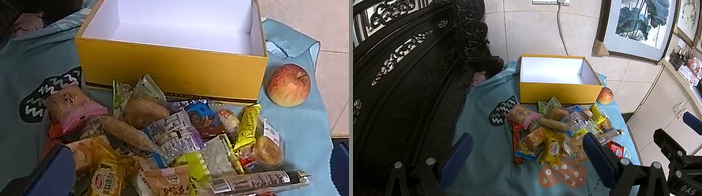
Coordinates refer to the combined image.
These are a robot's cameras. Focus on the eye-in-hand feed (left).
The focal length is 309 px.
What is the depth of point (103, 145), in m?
0.422
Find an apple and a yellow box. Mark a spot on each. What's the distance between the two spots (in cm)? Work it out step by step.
Apple: pixel (288, 84), depth ≈ 51.8 cm
Yellow box: pixel (175, 56), depth ≈ 48.9 cm
Gap in the image plane ≈ 19.7 cm
Depth gap = 51.8 - 48.9 = 2.9 cm
Straight-line distance = √(gap in the image plane² + depth gap²) = √(19.7² + 2.9²) = 19.9 cm
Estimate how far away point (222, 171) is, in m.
0.413
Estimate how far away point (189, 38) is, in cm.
69.3
